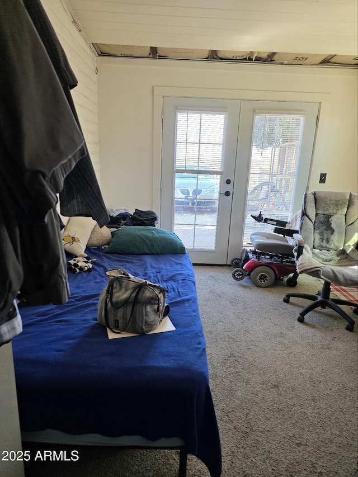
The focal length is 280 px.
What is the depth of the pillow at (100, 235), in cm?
244.5
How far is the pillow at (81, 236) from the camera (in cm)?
224.6
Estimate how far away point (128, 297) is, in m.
1.252
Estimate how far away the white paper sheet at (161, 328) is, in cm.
127.8
